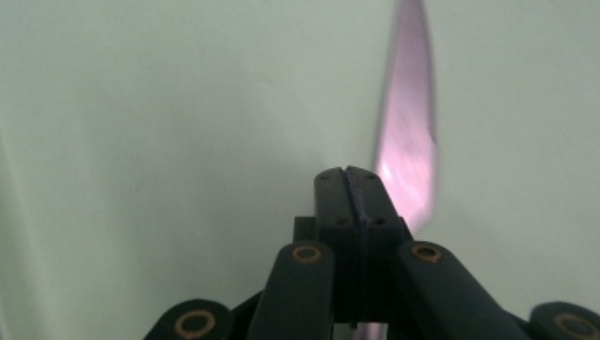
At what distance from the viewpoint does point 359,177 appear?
98 mm

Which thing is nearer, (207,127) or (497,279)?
(497,279)

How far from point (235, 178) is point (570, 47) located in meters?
0.13

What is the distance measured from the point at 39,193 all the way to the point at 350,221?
0.463 ft

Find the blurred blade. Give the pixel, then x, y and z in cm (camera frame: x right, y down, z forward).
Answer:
(409, 128), at (4.1, -1.5, 12.9)

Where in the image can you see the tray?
[172, 104]

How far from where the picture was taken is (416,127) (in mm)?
129

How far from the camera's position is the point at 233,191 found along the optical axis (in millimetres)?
137

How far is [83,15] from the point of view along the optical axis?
16.4 cm

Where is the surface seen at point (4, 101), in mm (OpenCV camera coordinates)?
(-132, -31, 162)

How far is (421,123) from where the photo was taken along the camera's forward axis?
12.9cm

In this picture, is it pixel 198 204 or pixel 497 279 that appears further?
pixel 198 204

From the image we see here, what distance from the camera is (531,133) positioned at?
4.76 inches

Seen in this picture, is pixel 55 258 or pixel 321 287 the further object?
pixel 55 258

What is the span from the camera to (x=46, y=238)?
0.15 meters

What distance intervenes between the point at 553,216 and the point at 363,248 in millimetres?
82

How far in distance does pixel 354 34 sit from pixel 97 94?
0.369 ft

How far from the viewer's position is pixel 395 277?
6.9 cm

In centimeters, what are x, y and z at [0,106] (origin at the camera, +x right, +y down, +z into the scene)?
(-13.4, -2.9, 16.1)
